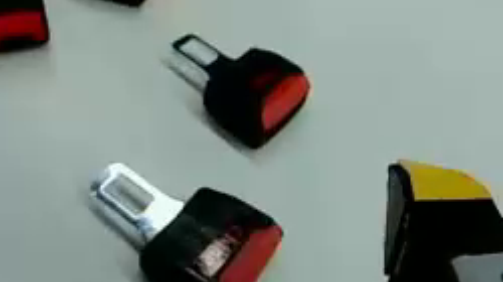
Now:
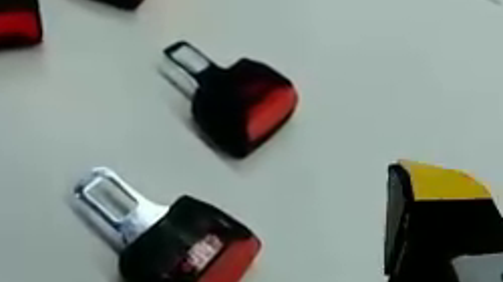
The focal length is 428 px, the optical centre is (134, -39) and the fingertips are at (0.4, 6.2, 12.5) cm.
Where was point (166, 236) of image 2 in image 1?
[186, 230]
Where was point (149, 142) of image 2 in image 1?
[163, 136]
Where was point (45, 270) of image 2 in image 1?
[63, 270]
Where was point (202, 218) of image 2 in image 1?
[222, 209]
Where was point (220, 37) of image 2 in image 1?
[226, 29]
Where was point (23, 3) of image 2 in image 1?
[27, 4]
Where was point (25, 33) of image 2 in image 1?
[31, 33]
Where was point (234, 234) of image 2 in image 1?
[255, 224]
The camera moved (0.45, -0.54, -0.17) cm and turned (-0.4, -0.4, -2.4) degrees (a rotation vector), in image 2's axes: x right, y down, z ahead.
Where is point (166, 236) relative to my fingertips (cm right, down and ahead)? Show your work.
Match in image 1: (186, 230)
Lens distortion: too large to triangulate
Depth ≈ 15.4 cm
Right of the camera ≈ 1.3 cm
Down from the camera ≈ 11.7 cm
Offset = (right, down, depth) - fingertips = (1.3, 11.7, 15.4) - (0.4, 6.2, 12.5) = (0.9, 5.5, 2.9) cm
Between the fingers? no
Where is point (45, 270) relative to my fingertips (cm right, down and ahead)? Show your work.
Match in image 1: (63, 270)
Lens distortion: too large to triangulate
Depth ≈ 15.8 cm
Right of the camera ≈ -4.2 cm
Down from the camera ≈ 14.4 cm
Offset = (right, down, depth) - fingertips = (-4.2, 14.4, 15.8) - (0.4, 6.2, 12.5) = (-4.6, 8.2, 3.3) cm
Between the fingers? no
